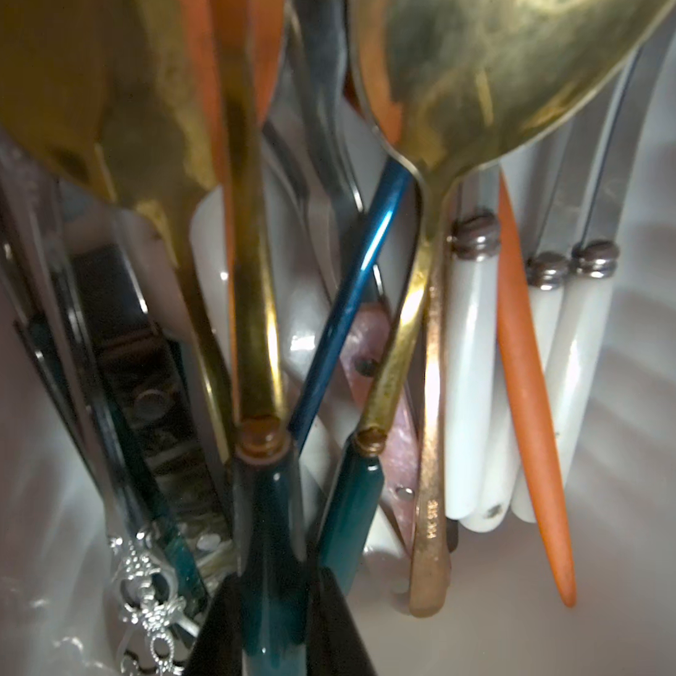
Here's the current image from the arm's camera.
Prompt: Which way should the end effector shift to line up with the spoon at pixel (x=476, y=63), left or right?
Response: right

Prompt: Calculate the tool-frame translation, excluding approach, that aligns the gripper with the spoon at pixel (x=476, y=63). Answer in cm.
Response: right: 2.7; up: 9.6

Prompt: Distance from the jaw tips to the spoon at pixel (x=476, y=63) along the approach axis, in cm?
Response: 0.5

